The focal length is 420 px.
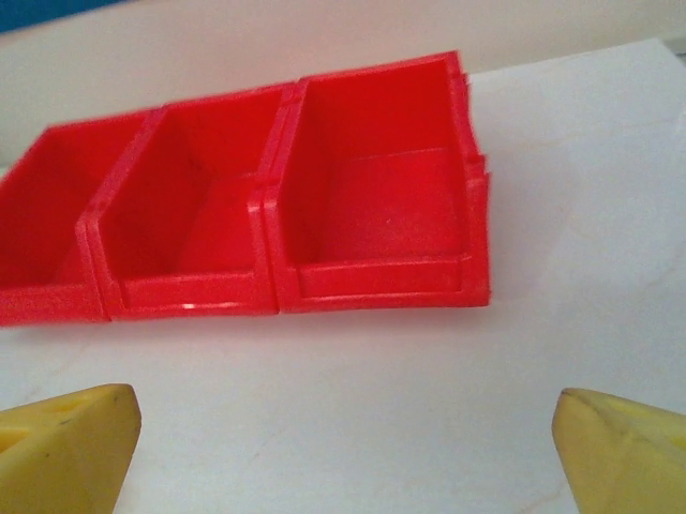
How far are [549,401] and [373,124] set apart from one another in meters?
0.230

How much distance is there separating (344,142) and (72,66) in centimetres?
33.2

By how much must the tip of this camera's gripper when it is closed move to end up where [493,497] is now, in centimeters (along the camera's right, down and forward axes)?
(6.8, 7.6, 9.6)

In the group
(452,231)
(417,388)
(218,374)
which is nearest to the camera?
(417,388)

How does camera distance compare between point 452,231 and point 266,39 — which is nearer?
point 452,231

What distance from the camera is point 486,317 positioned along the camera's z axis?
0.812 feet

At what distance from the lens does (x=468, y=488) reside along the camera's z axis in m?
0.195

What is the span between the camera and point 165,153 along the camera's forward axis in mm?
333

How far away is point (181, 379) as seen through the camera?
0.882 feet

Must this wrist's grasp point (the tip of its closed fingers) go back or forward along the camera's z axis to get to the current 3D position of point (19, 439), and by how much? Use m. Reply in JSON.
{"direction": "back", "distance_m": 0.024}

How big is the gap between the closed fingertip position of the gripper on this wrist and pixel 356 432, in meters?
0.142

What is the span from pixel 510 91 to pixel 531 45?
6.7 centimetres

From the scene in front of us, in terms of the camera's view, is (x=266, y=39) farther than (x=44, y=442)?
Yes

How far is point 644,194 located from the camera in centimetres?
27.7

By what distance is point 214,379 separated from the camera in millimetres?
264

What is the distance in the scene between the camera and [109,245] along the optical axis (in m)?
0.270

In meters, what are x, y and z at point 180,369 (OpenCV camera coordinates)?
(-0.105, 0.074, 0.274)

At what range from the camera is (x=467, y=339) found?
0.792ft

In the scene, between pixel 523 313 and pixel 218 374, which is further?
pixel 218 374

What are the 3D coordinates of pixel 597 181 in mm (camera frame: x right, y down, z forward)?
(180, -53, 293)

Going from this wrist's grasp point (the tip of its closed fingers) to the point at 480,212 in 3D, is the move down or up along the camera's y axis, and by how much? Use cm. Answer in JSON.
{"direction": "up", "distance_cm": 5.6}

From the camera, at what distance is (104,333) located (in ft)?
1.016

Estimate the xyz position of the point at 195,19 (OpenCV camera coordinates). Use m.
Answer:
(-0.142, -0.232, 0.408)

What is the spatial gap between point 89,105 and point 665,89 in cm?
57.8

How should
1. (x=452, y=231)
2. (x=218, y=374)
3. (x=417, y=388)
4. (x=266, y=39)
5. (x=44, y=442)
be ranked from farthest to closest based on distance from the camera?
(x=266, y=39) > (x=452, y=231) > (x=218, y=374) > (x=417, y=388) > (x=44, y=442)

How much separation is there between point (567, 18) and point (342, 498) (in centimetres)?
44.1

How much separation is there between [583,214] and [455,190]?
0.085m
